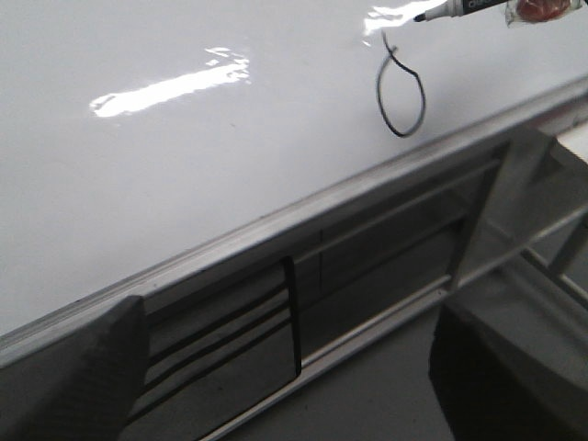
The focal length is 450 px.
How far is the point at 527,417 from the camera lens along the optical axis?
0.077m

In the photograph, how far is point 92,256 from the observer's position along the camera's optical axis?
30.2 cm

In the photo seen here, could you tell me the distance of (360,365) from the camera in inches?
44.88

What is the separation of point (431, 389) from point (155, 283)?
3.175 ft

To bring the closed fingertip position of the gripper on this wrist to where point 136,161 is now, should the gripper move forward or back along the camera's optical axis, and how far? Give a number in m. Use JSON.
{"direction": "forward", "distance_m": 0.188}

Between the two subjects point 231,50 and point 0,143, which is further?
point 231,50

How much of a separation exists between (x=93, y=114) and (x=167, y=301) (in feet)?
0.468

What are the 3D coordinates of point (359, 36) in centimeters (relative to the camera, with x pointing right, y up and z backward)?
(5.1, 13.1, -36.0)

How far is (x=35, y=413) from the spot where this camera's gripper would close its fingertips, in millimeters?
63

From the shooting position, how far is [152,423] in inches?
19.88

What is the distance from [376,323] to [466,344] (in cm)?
65.4

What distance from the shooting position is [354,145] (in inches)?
14.72

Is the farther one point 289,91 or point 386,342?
point 386,342

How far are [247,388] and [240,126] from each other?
392 millimetres

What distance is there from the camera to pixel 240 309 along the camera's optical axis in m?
0.456

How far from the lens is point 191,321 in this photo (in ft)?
1.405

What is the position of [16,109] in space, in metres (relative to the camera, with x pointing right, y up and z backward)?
(-0.166, 0.055, -0.273)

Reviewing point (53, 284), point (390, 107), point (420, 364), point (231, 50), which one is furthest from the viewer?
point (420, 364)

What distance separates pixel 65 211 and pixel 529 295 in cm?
127.9

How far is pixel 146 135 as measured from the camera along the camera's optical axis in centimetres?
30.5

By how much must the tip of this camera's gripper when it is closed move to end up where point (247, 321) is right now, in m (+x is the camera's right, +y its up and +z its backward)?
(-0.049, -0.092, -0.360)

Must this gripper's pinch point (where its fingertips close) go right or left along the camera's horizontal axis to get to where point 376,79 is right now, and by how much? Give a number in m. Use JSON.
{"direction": "right", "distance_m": 0.067}

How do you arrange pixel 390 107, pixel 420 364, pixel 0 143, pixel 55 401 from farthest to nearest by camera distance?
pixel 420 364, pixel 390 107, pixel 0 143, pixel 55 401

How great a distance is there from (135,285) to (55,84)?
0.457 feet

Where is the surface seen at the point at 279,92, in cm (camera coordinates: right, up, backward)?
(-1.1, 8.2, -34.0)

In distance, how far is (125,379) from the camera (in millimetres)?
100

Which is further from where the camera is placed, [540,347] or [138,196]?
[540,347]
